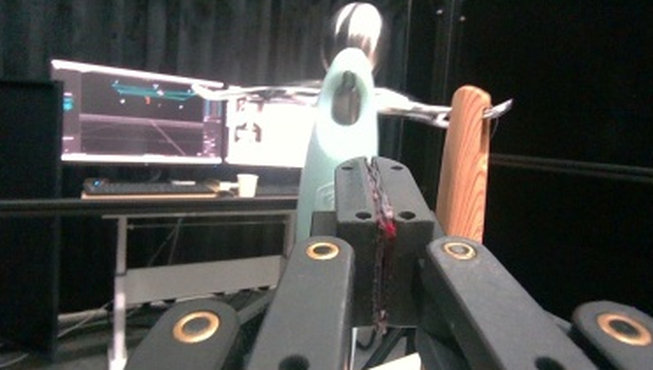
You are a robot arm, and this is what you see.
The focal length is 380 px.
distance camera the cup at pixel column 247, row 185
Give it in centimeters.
137.7 cm
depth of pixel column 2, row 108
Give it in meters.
1.379 m
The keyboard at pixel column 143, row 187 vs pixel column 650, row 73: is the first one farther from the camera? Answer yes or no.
yes
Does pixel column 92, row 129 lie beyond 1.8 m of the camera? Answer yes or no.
no
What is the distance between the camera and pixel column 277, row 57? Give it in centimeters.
213.4 cm
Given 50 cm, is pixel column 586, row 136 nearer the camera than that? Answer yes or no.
no
